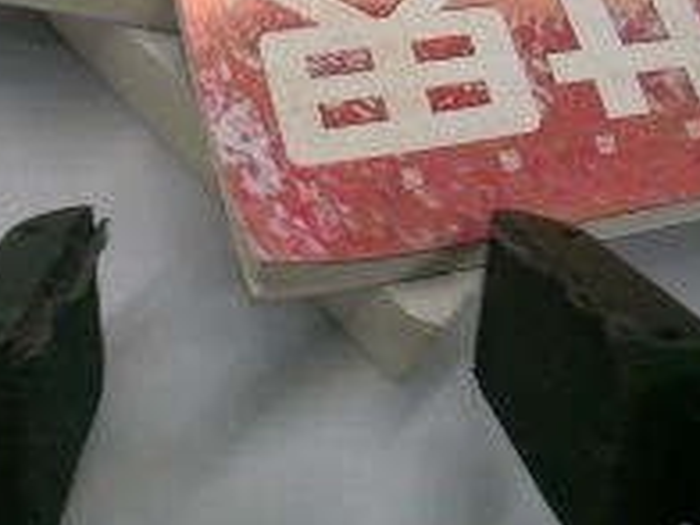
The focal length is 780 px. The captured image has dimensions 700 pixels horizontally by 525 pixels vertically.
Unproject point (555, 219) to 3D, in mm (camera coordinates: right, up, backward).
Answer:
(23, 5, -93)

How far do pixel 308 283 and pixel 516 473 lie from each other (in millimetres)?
43

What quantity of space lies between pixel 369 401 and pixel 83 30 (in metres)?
0.077

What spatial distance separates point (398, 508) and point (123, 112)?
0.257ft

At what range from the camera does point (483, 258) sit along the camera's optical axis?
0.102m

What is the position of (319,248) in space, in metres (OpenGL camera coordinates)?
(-0.004, 0.002, -0.096)

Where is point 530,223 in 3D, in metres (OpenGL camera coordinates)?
(0.020, 0.004, -0.092)

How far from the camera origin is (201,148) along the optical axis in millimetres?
120

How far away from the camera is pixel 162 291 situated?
116 millimetres

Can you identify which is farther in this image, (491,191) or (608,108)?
(608,108)

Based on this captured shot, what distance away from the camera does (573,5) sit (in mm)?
119

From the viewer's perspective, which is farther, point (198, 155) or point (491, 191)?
point (198, 155)

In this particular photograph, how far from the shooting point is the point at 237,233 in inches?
3.57

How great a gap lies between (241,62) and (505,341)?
46 millimetres

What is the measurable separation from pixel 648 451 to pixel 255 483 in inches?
2.08

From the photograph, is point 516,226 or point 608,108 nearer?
point 516,226

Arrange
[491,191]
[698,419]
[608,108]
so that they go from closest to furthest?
1. [698,419]
2. [491,191]
3. [608,108]

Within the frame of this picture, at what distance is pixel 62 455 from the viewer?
77 mm

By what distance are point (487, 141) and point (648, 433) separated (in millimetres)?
43

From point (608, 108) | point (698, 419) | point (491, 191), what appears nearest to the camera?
point (698, 419)

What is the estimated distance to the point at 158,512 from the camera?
0.331 feet

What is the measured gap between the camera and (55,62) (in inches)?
5.20

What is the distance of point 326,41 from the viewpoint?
100mm
